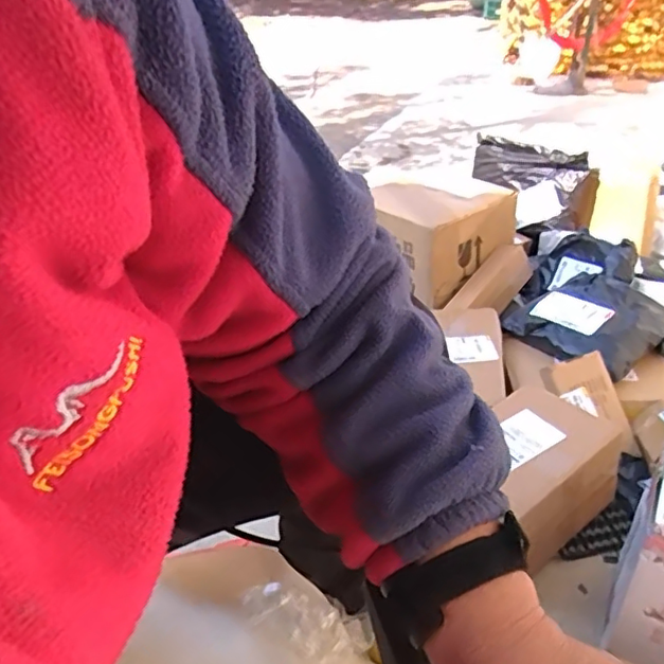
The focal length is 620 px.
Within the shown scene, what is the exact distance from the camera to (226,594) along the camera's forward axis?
0.636 m

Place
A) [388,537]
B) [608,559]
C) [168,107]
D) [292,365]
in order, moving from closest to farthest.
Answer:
1. [168,107]
2. [388,537]
3. [292,365]
4. [608,559]

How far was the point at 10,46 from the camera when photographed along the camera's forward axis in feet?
0.493

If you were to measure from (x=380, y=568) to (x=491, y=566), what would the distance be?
0.185 ft

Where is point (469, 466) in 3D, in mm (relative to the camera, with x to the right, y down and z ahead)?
(67, 65, 293)

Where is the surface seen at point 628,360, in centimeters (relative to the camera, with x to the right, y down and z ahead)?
(48.2, 4.6, 96.6)

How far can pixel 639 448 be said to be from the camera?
2.925ft

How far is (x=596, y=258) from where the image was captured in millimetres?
1197

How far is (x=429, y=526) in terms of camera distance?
0.291 metres

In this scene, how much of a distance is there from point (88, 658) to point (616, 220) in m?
1.523

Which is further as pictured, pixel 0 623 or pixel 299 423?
pixel 299 423

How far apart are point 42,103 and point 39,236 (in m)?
0.031

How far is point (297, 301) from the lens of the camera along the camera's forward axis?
279mm

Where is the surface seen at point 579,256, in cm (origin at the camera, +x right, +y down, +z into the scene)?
(50.7, -15.4, 123.8)

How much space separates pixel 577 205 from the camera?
1.400m

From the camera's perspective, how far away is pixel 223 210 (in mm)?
238

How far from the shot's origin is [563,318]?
105.6 centimetres

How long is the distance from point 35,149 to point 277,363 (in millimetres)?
182

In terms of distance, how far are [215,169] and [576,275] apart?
1.112 m

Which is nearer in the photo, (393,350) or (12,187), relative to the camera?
(12,187)

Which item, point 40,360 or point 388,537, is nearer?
point 40,360

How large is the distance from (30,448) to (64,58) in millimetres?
105

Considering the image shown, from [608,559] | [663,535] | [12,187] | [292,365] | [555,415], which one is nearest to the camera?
[12,187]
